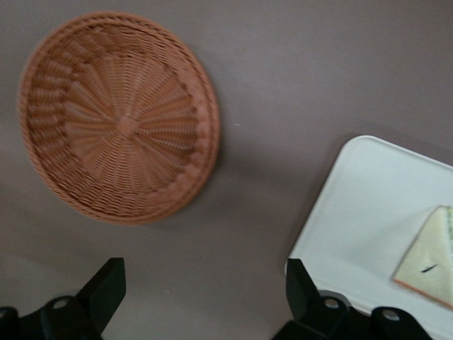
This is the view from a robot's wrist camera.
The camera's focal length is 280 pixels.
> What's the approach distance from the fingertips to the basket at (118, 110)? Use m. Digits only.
0.278
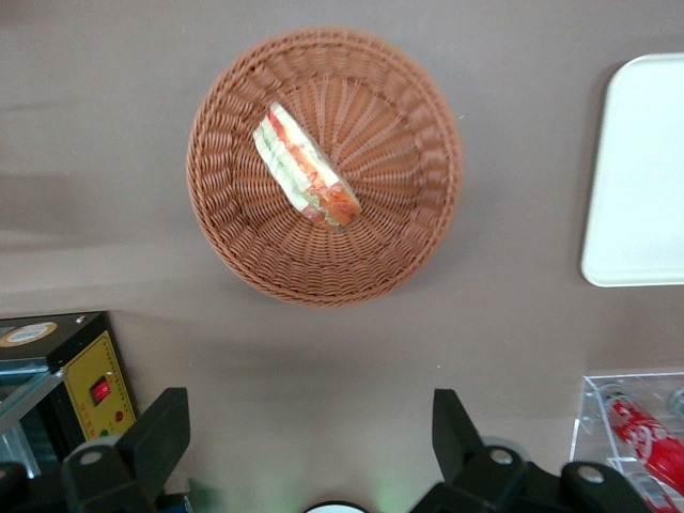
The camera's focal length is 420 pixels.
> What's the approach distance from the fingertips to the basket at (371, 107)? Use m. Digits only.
0.326
